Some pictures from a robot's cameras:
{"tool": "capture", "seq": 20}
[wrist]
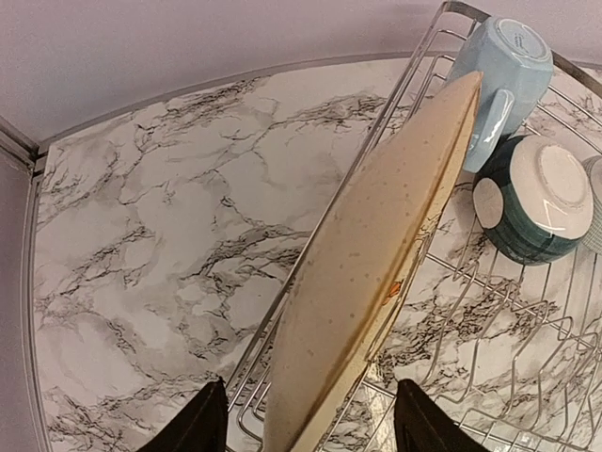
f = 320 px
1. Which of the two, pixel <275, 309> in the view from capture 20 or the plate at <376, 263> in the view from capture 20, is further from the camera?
pixel <275, 309> in the view from capture 20
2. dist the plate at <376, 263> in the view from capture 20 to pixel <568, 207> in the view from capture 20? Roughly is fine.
9 inches
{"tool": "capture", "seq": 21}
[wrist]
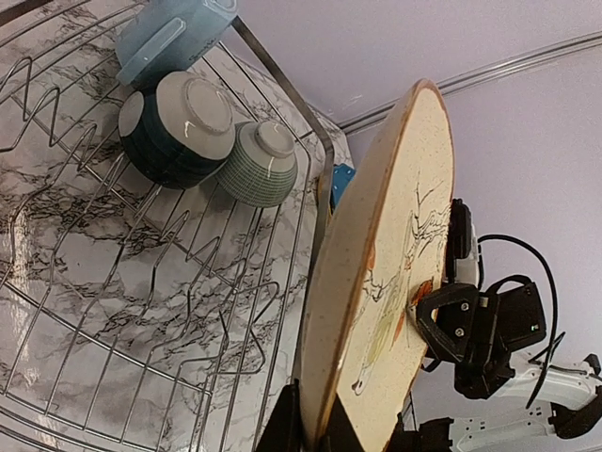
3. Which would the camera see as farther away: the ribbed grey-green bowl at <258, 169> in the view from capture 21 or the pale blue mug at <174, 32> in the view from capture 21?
the ribbed grey-green bowl
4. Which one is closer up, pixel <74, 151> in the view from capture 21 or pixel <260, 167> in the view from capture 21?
pixel <74, 151> in the view from capture 21
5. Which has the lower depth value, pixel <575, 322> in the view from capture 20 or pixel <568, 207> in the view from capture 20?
pixel <568, 207> in the view from capture 20
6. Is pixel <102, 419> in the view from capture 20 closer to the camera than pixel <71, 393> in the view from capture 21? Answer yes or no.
no
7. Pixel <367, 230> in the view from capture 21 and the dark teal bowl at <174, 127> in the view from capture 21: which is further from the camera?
the dark teal bowl at <174, 127> in the view from capture 21
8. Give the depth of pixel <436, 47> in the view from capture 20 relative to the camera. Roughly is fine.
13 inches
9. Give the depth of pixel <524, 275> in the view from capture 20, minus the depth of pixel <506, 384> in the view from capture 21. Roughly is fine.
-2 inches
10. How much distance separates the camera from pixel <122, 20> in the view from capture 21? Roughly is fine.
11 inches
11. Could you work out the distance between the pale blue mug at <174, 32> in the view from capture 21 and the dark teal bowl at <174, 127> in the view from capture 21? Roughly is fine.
3 inches
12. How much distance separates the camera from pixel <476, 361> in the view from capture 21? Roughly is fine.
9 inches
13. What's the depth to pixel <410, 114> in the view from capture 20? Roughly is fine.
12 inches
